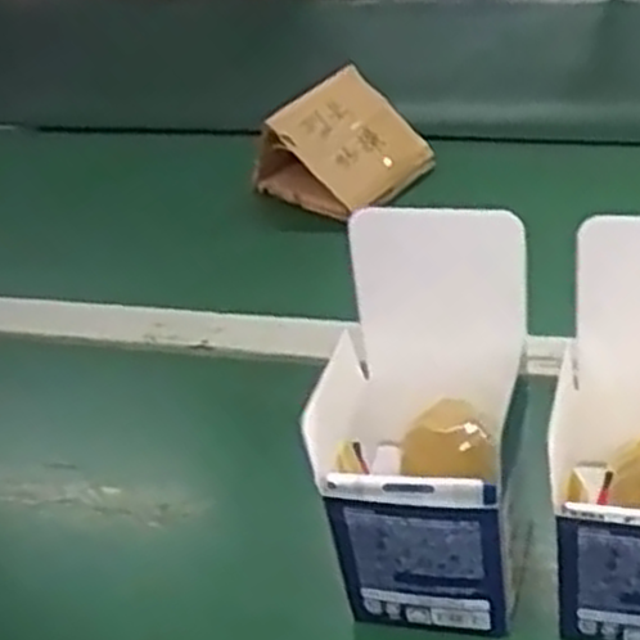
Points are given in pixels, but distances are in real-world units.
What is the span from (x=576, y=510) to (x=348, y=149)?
1.537 feet

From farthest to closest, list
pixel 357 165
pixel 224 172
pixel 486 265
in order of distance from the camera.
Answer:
pixel 224 172 → pixel 357 165 → pixel 486 265

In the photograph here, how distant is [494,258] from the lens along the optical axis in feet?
1.492

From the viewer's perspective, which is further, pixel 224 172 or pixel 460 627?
pixel 224 172

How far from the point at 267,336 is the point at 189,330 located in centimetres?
5.6

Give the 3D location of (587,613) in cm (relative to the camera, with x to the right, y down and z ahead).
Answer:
(12.5, 13.7, 46.0)

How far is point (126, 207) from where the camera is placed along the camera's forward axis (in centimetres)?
128.4

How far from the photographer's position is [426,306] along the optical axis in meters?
0.488

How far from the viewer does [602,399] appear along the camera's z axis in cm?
48.0

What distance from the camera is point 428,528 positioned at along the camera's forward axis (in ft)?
1.480

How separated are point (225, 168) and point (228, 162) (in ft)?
0.054

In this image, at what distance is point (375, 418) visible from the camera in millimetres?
534

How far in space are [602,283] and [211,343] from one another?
1.100 ft

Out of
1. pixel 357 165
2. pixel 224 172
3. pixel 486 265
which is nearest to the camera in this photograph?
pixel 486 265

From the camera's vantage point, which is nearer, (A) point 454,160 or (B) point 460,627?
(B) point 460,627

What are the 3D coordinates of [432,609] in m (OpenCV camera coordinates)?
(0.054, 0.140, 0.482)

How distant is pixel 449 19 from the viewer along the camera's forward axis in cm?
111.3

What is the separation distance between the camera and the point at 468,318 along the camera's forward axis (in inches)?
18.78

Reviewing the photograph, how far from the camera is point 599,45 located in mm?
1095

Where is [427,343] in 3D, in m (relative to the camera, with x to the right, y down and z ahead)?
(0.052, 0.012, 0.498)

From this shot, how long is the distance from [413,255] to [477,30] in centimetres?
69.6

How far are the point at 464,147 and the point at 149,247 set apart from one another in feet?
1.933
